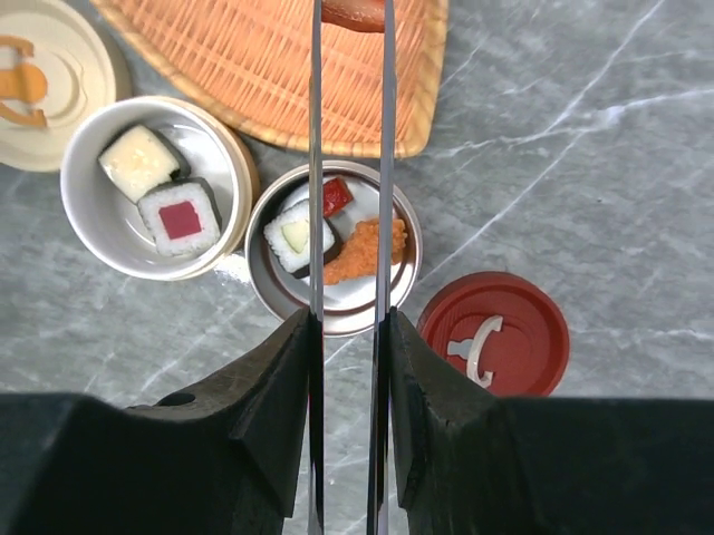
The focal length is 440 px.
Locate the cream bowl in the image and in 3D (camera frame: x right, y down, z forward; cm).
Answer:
(83,217), at (-17.6, -2.9, 27.2)

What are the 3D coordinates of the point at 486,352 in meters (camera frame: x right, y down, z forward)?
(0.091, 0.066, 0.329)

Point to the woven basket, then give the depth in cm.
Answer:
[268,67], 29.8 cm

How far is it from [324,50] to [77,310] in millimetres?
270

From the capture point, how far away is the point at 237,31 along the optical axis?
0.959 ft

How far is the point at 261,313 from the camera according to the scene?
1.117 ft

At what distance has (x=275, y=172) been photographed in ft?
1.048

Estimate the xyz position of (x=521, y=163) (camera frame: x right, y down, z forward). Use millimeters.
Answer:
(115, -75, 321)

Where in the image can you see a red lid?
(492, 336)

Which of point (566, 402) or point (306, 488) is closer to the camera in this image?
point (566, 402)

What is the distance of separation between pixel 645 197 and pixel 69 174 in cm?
39.5

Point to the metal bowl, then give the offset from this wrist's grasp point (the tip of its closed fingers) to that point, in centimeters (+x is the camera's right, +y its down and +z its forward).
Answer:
(273, 295), offset (-5.7, 0.3, 15.2)

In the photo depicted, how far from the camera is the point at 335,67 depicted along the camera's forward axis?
11.69 inches

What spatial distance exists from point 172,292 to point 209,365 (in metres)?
0.064

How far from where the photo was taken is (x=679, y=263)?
337mm

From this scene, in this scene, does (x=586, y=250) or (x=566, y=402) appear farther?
(x=586, y=250)

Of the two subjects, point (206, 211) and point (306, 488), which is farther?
point (306, 488)

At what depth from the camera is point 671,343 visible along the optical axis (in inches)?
13.78

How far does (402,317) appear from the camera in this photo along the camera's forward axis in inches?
5.30

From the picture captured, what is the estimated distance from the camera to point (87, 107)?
297 mm

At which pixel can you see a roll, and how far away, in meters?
(296,237), 0.290 meters

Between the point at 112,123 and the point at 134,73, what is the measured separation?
2.43 inches
